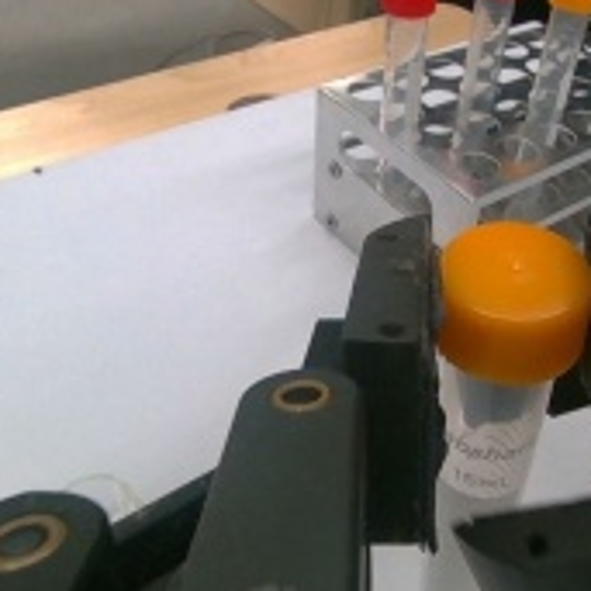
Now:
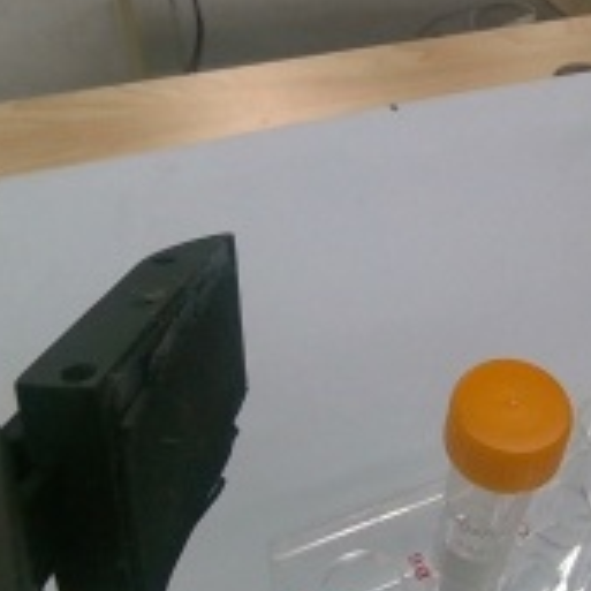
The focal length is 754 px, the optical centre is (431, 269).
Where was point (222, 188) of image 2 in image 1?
out of view
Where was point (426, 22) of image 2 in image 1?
[162, 57]
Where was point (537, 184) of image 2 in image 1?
[195, 228]
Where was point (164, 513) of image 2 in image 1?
on the gripper
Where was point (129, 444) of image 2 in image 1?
on the gripper
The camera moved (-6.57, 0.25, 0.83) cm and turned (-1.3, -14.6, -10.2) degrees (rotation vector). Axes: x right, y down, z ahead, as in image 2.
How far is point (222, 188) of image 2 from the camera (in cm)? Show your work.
Same point in image 1: out of view, so can't triangulate
Estimated depth ≈ 34.8 cm
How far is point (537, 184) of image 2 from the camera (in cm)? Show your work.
Same point in image 1: (195, 228)
Lens distortion: small
Corrected for the turn = (195, 228) rotated by (1.3, 14.6, 10.2) degrees = (405, 190)
Shift in x = 405 - 537 = -132 px
Pixels from centre = 405 - 431 = -26 px
Depth = (focal length × move right - pixels from centre × move ahead) / shift = (754 × (-6.57) - (-26) × 0.83) / (-132) = (-4953.78 - (-21.58)) / (-132) = -4932.2 / (-132) = 37.4 cm
